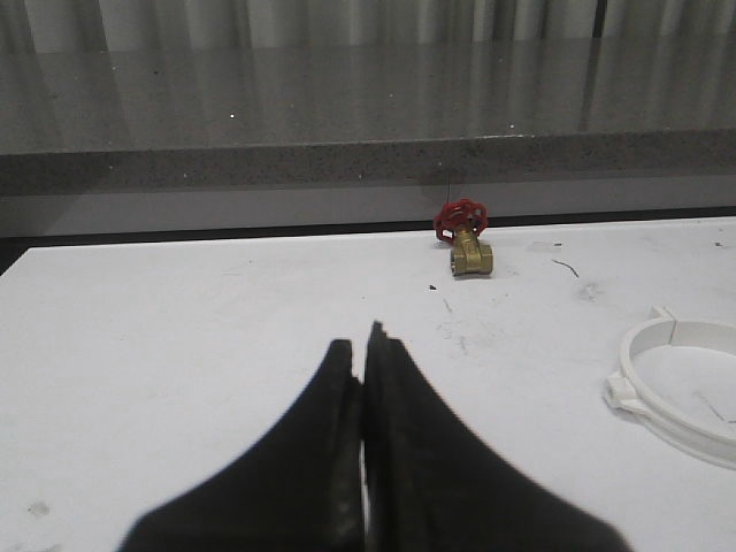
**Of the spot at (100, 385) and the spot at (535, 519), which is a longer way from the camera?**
the spot at (100, 385)

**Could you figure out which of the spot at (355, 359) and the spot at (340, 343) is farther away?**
the spot at (355, 359)

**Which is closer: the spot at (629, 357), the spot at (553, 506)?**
the spot at (553, 506)

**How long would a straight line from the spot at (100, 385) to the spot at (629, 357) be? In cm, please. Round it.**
35cm

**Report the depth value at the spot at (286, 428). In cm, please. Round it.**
8cm

